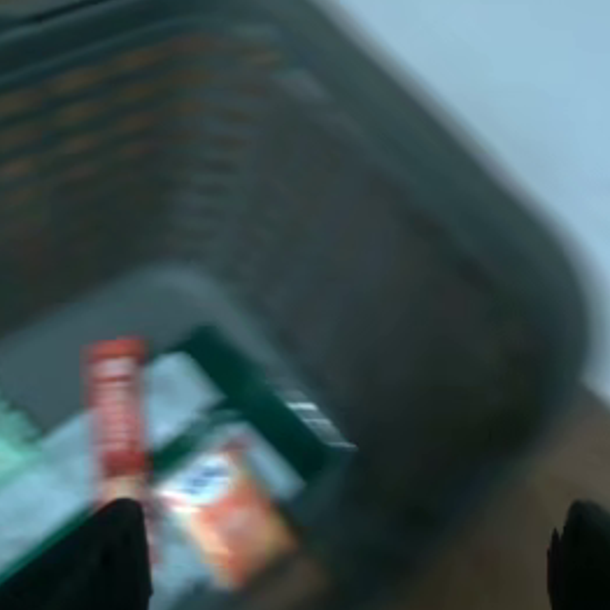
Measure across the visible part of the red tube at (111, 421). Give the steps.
Real size ≈ 3.6 cm
Endpoints: (90, 422), (146, 420)
Apparent size = sqrt((146 - 90)^2 + (422 - 420)^2) = 56 px
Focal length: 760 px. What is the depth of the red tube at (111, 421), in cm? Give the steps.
Distance = focal length * real size / apparent size = 760 * 3.6 / 56 = 48.9 cm
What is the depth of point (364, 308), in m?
0.474
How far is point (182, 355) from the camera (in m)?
0.544
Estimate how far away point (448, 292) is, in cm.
41.4
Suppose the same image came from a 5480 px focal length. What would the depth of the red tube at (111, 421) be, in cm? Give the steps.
Distance = focal length * real size / apparent size = 5480 * 3.6 / 56 = 352.3 cm
